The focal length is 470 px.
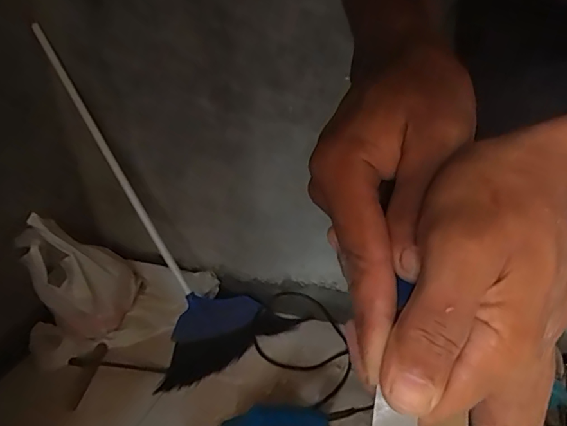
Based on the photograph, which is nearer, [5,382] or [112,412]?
[112,412]

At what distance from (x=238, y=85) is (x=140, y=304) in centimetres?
66.6

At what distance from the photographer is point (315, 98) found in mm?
930

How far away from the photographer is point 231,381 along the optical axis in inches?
41.22

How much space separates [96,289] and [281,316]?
45.8cm

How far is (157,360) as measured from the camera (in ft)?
3.668

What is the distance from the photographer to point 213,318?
115.9 centimetres

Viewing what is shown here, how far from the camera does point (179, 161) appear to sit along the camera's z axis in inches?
46.76

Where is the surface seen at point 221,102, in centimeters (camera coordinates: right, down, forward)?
(-13.9, -24.7, 106.6)

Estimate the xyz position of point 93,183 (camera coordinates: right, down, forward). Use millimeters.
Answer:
(-533, -82, 1334)

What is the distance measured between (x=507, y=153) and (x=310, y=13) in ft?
2.608

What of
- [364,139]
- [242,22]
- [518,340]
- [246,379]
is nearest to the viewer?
[518,340]

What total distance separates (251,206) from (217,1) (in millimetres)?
430

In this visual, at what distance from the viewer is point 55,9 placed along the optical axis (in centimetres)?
114.8

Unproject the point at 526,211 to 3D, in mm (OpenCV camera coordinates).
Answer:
(87, -1, 168)

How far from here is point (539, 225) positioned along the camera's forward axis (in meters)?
0.166

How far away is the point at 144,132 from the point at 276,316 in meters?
0.563

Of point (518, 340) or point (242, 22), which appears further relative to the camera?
point (242, 22)

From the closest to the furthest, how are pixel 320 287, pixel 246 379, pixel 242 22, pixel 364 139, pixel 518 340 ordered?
1. pixel 518 340
2. pixel 364 139
3. pixel 242 22
4. pixel 246 379
5. pixel 320 287

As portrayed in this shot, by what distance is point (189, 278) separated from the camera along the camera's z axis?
127.0 cm

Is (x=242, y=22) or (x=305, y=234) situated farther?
(x=305, y=234)

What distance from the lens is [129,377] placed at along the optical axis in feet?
3.530

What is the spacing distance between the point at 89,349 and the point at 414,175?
1.118 metres
